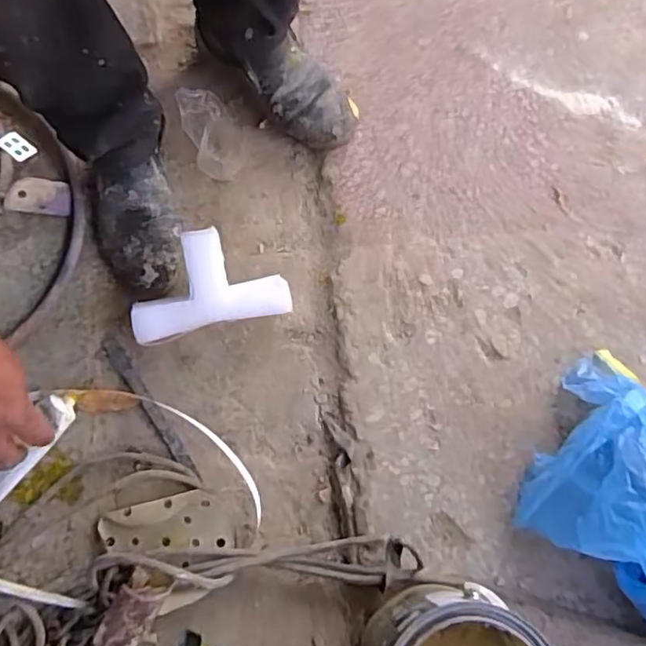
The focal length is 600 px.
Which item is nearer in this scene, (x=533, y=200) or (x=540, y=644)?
(x=540, y=644)

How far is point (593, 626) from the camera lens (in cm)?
63.1

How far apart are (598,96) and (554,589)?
2.155ft

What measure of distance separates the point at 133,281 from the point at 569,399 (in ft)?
1.756

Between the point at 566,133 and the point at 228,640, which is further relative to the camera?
the point at 566,133

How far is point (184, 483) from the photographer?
0.672 meters

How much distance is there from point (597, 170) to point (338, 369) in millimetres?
448

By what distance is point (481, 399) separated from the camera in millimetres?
699

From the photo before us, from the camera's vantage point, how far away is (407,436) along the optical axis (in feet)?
2.240

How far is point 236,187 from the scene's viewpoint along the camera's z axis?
787 mm

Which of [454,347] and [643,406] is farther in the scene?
[454,347]

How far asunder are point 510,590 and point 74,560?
458 millimetres

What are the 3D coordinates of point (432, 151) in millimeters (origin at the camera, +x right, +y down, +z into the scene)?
(149, -236, 813)

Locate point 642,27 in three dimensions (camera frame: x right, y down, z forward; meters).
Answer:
(0.488, -0.453, 0.904)

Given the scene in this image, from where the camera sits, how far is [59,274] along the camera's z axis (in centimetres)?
72.9

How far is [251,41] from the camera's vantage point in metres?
0.705

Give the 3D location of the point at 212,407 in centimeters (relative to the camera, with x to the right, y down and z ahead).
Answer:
(-13.0, 9.8, 70.0)

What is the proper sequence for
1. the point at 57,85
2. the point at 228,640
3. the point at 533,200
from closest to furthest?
the point at 57,85, the point at 228,640, the point at 533,200

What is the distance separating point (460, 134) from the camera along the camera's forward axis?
82.3 centimetres

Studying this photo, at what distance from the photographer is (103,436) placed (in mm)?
682

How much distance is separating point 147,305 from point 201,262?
7.6cm

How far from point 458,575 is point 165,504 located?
1.044ft

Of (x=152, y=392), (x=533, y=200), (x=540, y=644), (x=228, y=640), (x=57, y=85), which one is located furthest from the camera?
(x=533, y=200)
